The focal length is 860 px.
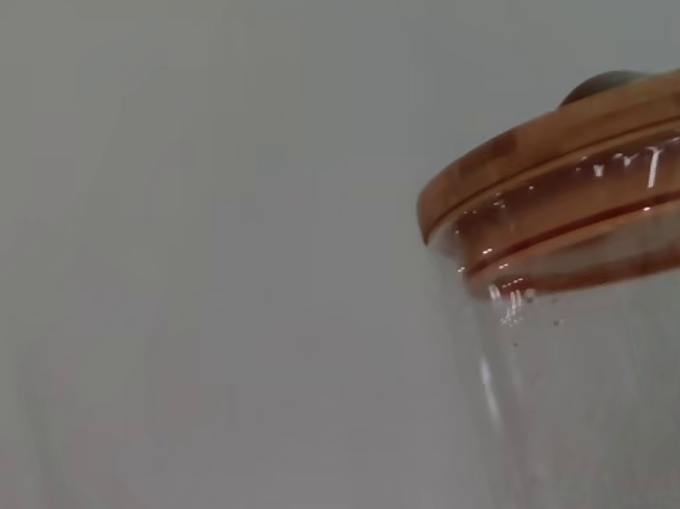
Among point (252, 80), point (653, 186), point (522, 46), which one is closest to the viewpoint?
point (653, 186)

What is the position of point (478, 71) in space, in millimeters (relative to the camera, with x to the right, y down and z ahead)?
(65, -85, 402)

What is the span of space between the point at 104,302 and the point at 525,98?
0.338 m

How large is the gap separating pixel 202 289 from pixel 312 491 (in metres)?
0.149

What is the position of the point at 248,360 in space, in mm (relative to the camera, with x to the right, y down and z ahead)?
(-60, 69, 562)

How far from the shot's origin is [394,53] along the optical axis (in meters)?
0.430

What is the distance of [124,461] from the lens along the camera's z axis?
587 mm

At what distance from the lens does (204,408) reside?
566 mm

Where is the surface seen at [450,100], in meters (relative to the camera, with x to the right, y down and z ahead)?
(0.053, -0.074, 0.415)

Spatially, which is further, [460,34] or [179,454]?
[179,454]

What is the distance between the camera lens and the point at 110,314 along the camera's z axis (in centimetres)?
59.7

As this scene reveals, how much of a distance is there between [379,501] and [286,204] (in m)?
0.190

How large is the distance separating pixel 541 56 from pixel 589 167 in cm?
15.0

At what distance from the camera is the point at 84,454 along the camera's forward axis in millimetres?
599

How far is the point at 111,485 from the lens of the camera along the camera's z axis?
59.0 cm

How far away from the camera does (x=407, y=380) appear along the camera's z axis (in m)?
0.510

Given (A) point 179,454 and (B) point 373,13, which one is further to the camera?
(A) point 179,454

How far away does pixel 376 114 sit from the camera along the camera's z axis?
0.445 m

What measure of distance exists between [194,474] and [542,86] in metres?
0.340

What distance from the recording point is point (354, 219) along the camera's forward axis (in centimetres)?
51.7

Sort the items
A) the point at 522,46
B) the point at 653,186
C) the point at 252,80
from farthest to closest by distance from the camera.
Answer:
the point at 252,80, the point at 522,46, the point at 653,186

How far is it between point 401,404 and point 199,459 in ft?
0.481

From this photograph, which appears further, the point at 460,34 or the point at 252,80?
the point at 252,80
